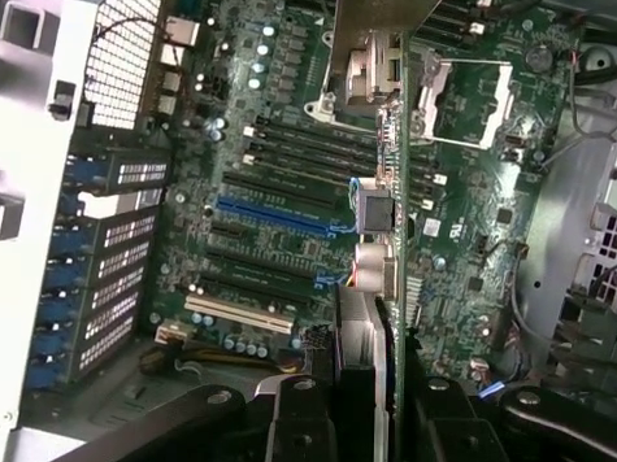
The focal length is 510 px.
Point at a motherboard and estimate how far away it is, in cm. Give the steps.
Pixel: (256, 239)
Edge pixels: (154, 124), (531, 212)
Span in the image = √((531 − 154)² + (212 − 124)²) = 387 px
True span ≈ 30.0 cm
Distance from the camera = focal length × true span / span in the image = 510 × 30.0 / 387 = 39.5 cm
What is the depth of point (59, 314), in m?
0.291
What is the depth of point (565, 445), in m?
0.091
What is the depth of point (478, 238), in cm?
40.1
